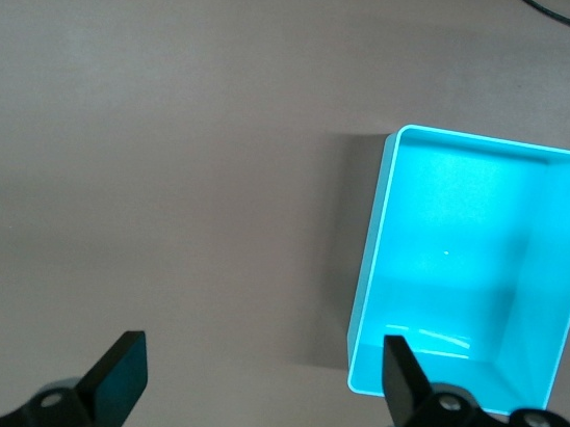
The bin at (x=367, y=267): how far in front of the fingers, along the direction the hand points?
Roughly 28.2 centimeters.

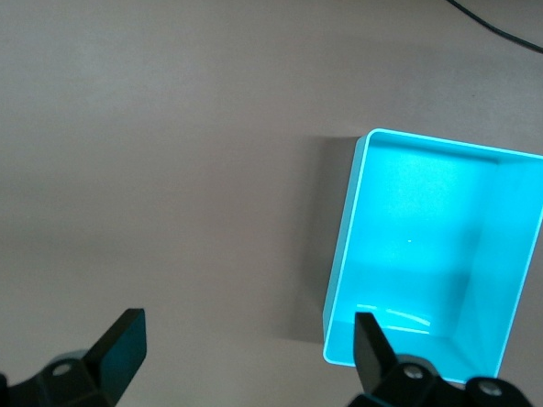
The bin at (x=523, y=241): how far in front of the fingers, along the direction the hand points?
Roughly 28.9 centimeters.

